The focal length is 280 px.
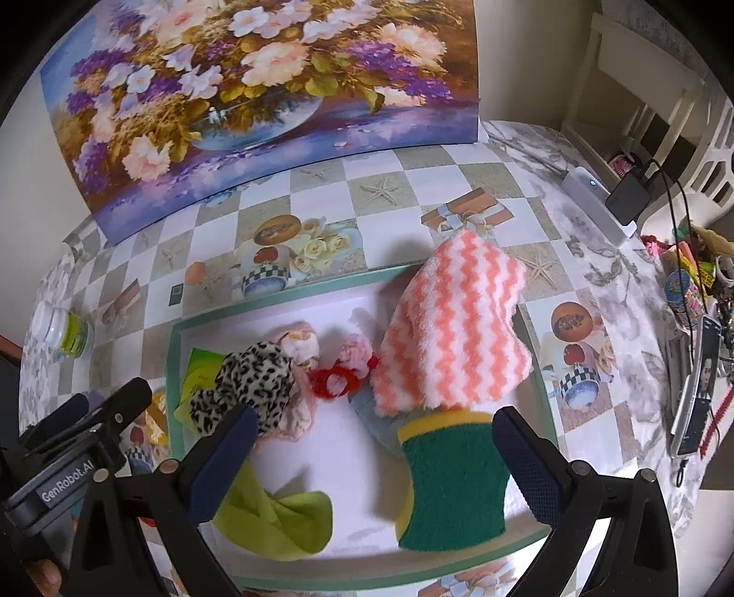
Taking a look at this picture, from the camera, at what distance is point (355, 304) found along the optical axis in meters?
0.23

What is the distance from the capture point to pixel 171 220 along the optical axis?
30.2 cm

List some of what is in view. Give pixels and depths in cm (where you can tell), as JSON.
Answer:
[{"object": "green-and-yellow sponge", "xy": [454, 478], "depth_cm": 13.7}, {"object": "teal-rimmed tray", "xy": [294, 299], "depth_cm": 22.1}, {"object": "leopard-print scrunchie", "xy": [257, 381], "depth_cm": 15.6}, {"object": "phone", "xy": [697, 391]}, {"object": "lime cloth", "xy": [280, 524], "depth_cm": 15.3}, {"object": "pink-and-white zigzag cloth", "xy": [454, 331], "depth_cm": 16.6}]

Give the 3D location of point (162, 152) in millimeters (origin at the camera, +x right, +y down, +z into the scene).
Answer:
(-268, -218, 234)

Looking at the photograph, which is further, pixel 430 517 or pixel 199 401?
pixel 199 401

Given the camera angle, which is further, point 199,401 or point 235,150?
point 235,150

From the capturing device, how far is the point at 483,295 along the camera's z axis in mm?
165

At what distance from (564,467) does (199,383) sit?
235 mm

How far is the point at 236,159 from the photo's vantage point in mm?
278

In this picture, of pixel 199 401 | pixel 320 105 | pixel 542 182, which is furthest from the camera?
pixel 542 182

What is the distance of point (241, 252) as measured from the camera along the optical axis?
265 millimetres

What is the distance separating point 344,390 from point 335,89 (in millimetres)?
314

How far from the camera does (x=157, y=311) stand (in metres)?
0.25

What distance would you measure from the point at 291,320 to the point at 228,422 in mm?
152

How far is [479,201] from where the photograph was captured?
0.878 ft

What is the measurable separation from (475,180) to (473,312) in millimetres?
204

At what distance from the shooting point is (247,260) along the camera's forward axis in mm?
261

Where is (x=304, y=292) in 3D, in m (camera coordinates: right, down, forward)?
(-0.053, -0.024, 0.217)
